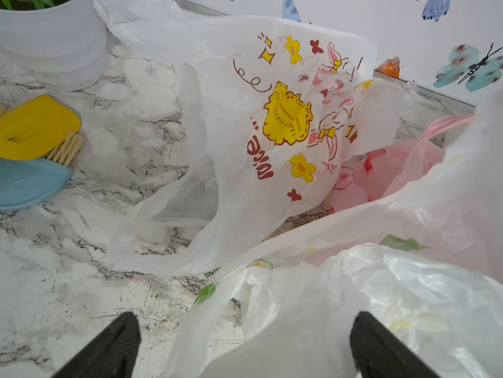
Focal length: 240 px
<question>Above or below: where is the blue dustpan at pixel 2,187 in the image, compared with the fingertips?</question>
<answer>The blue dustpan at pixel 2,187 appears above the fingertips in the image.</answer>
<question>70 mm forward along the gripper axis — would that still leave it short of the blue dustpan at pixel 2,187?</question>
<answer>Yes.</answer>
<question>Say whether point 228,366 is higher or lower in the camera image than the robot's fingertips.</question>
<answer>Point 228,366 is lower in the camera image.</answer>
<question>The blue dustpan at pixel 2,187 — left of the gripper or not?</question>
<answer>Yes.</answer>
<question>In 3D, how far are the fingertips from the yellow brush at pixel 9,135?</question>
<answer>Distance is 322 mm.</answer>
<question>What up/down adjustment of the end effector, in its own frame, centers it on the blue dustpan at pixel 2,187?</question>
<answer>Go 26 mm down.</answer>
